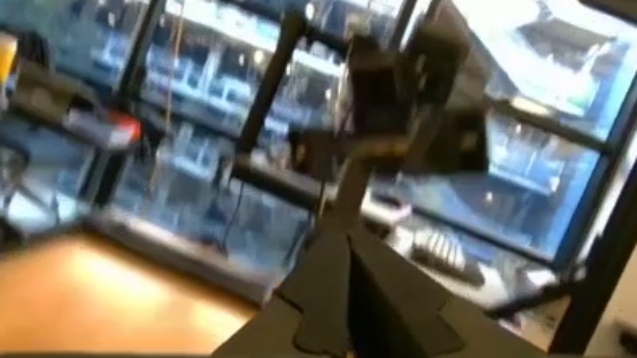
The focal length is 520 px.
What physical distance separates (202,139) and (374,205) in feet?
8.230

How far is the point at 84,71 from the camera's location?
3616 mm

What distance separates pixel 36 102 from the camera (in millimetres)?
1968

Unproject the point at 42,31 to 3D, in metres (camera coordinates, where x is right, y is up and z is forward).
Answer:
(-1.978, 1.057, 3.601)

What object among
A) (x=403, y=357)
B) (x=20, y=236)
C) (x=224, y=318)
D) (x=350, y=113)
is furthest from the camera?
(x=224, y=318)

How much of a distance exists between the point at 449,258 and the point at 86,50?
3.217 metres

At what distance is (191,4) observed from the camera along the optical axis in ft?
11.647

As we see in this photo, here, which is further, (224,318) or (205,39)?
(205,39)

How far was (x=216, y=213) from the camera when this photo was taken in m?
3.554

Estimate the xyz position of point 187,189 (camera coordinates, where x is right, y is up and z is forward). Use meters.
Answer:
(-0.914, -0.072, 3.597)

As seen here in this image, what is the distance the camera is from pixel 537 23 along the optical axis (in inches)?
133.80

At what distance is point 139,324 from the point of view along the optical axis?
0.594 meters

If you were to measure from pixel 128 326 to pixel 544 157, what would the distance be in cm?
336.7

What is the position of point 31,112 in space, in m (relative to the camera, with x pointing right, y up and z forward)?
(-1.122, 0.261, 1.968)

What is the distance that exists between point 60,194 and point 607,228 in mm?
3393

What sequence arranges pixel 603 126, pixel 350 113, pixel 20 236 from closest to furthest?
pixel 350 113 → pixel 20 236 → pixel 603 126

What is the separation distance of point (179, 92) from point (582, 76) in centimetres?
268.8

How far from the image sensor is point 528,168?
3490 mm

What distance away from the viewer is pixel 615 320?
2.891m

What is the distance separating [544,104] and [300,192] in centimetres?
272.4

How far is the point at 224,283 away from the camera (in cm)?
78.9

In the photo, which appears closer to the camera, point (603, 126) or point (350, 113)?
point (350, 113)

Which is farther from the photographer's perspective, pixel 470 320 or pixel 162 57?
pixel 162 57
